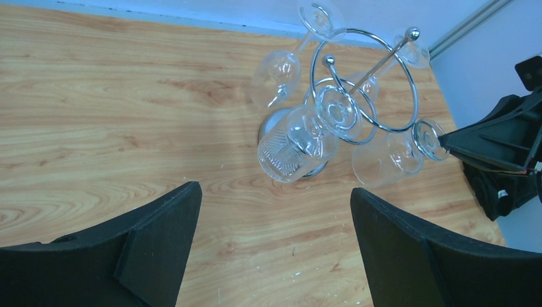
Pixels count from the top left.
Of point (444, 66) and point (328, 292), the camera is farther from point (444, 66).
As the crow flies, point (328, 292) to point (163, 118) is 40 cm.
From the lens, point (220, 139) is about 48 cm away.
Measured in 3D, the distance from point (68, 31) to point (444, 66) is 96 cm.
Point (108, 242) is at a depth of 7 cm.
